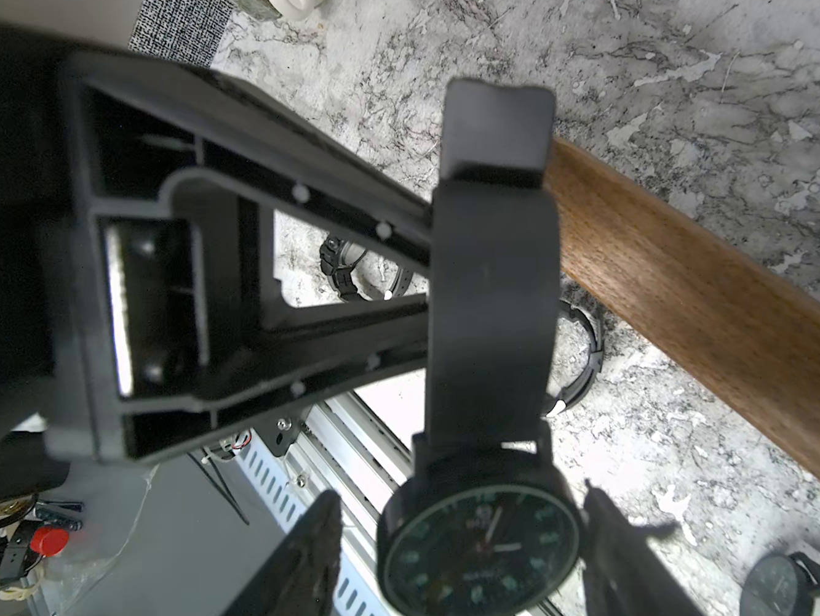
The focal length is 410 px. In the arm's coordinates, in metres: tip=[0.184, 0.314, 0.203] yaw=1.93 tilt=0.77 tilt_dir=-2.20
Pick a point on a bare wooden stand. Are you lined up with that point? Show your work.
Bare wooden stand: pixel (780, 356)
Going straight down, the gripper lands at: (463, 517)
Error right in the image ≈ 0.080 m
Error up in the image ≈ 0.034 m
Image right, in the arm's axes = (cos(yaw), sin(yaw)) = (cos(1.93), sin(1.93)) = (-0.352, 0.936)
Image up, in the arm's axes = (-sin(yaw), cos(yaw)) = (-0.936, -0.352)
Move = error right * image right + error up * image up = 0.080 * (-0.352, 0.936) + 0.034 * (-0.936, -0.352) = (-0.060, 0.063) m
Goal = tip + move = (0.184, 0.314) + (-0.060, 0.063) = (0.124, 0.377) m
Length of the move = sqrt((-0.060)^2 + 0.063^2) = 0.087 m
Lined up (within 0.02 m)? 0.087 >= 0.02, so no
